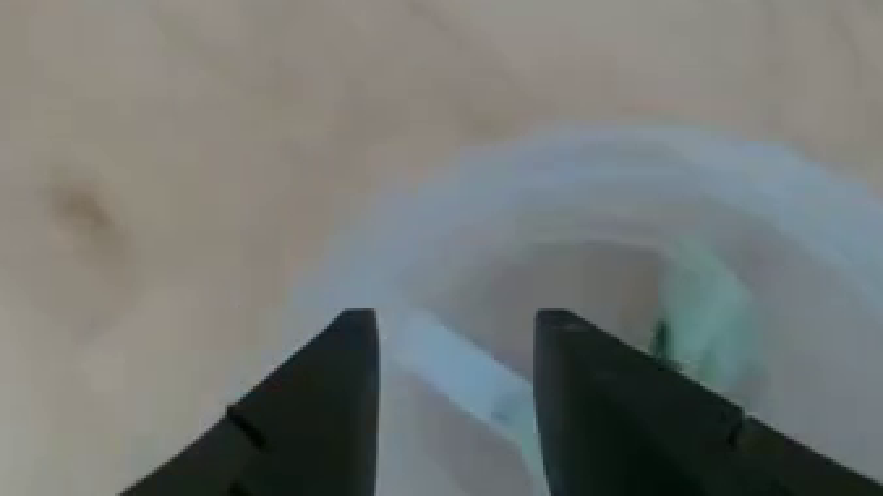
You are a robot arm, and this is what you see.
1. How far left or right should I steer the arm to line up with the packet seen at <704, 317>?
Right: 53 mm.
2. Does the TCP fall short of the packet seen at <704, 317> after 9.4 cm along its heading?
No.
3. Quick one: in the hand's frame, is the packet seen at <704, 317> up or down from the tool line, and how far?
Down: 22 mm.
